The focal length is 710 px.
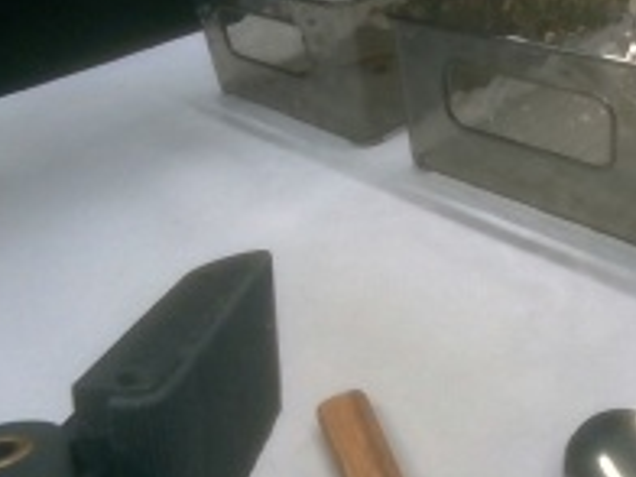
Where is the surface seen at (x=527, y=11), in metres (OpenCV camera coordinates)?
(0.115, -0.125, 0.374)

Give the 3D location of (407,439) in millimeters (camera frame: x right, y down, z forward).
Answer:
(28, 61, 213)

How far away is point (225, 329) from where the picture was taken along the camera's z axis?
0.081 metres

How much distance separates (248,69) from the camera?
0.438 meters

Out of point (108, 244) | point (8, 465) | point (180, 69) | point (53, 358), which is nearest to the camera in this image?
point (8, 465)

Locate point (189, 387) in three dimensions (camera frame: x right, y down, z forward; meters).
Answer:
(-0.012, 0.014, 0.071)

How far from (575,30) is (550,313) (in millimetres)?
244

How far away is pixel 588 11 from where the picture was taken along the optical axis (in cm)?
41.9

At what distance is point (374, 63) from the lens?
35.7cm

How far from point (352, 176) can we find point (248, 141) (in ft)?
0.266

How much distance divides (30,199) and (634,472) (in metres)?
0.330

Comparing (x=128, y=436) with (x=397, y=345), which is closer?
(x=128, y=436)

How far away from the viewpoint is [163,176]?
393 mm

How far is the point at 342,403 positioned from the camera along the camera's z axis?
0.708ft

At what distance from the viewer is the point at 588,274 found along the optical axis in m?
0.257

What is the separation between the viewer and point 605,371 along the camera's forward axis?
0.217 metres

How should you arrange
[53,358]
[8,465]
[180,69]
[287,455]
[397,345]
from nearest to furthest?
1. [8,465]
2. [287,455]
3. [397,345]
4. [53,358]
5. [180,69]

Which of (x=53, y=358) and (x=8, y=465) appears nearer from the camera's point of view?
(x=8, y=465)

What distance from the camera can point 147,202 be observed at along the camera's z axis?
1.217 feet

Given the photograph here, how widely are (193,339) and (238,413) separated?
14 mm

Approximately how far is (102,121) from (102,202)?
109 mm

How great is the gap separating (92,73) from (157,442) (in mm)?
525

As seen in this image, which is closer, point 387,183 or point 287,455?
point 287,455
